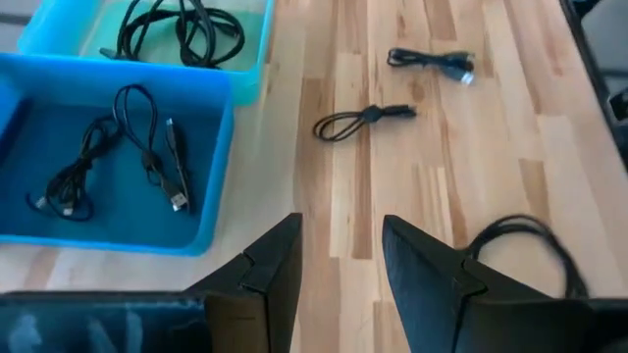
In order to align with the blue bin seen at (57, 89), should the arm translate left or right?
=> left
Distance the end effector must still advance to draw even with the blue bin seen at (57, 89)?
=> about 272 mm
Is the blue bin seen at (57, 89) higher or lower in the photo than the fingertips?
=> higher
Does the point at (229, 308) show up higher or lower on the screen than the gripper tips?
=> lower
